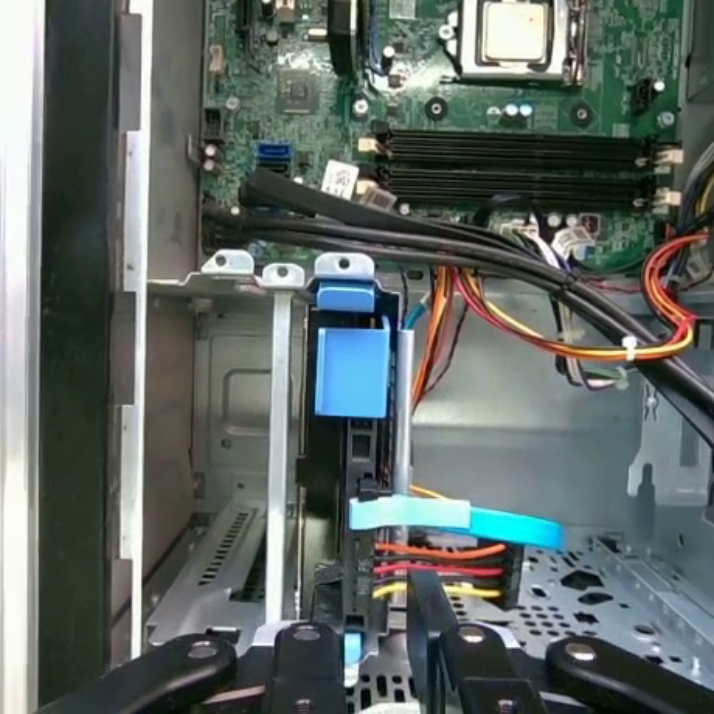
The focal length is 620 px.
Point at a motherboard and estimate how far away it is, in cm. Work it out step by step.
Position in the image: (466, 86)
Endpoints: (205, 97), (675, 121)
Span in the image = √((675 - 205)² + (121 - 97)²) = 471 px
True span ≈ 24.3 cm
Depth = focal length · true span / span in the image = 620 · 24.3 / 471 = 32.0 cm
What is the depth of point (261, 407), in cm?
33.9
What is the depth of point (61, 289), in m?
0.16
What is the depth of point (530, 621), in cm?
25.5
